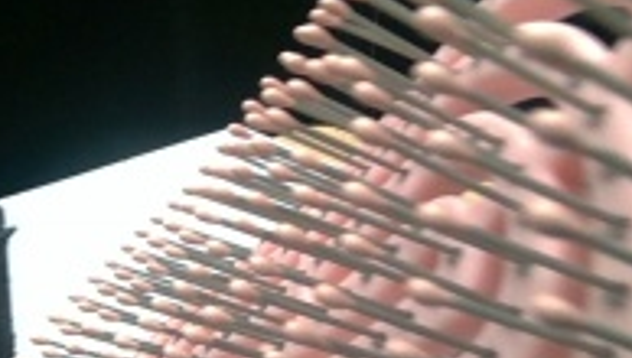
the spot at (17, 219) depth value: 0.5 metres
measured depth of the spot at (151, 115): 1.4 metres
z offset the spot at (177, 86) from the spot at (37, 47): 0.2 metres
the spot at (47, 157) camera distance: 1.3 metres
